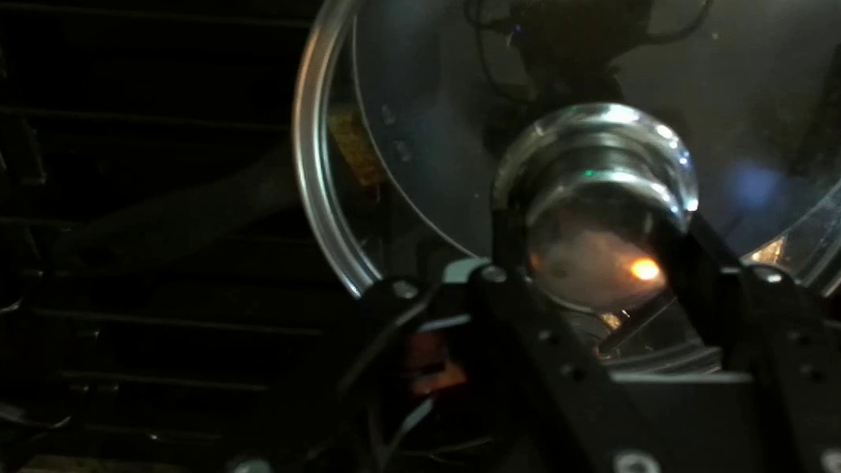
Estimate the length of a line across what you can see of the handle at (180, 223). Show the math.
Actual span ≈ 2.7 cm
Edge pixels: (168, 194), (192, 253)
Span in pixels = √((192 - 168)² + (253 - 194)²) = 64 px
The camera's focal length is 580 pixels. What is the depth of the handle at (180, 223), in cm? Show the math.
Depth = focal length × actual span / span in pixels = 580 × 2.7 / 64 = 24.5 cm
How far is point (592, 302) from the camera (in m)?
0.160
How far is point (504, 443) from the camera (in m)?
0.086
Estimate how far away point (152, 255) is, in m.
0.252
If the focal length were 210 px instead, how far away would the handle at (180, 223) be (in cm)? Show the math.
Depth = focal length × actual span / span in pixels = 210 × 2.7 / 64 = 8.9 cm
